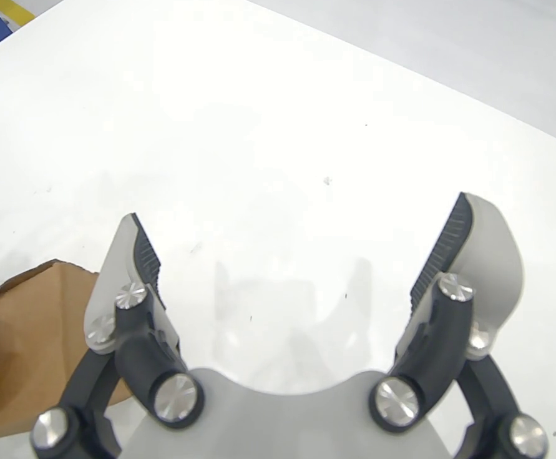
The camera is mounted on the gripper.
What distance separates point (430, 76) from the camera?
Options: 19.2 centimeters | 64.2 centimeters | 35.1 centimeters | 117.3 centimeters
117.3 centimeters
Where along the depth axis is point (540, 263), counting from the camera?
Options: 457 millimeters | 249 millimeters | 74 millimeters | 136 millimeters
249 millimeters
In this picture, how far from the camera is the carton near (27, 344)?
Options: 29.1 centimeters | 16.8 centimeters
16.8 centimeters
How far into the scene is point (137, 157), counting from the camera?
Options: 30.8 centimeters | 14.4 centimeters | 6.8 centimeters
30.8 centimeters
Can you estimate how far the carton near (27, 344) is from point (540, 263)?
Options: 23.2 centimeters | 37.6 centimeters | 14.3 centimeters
37.6 centimeters
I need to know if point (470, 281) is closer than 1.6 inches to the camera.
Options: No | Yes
No
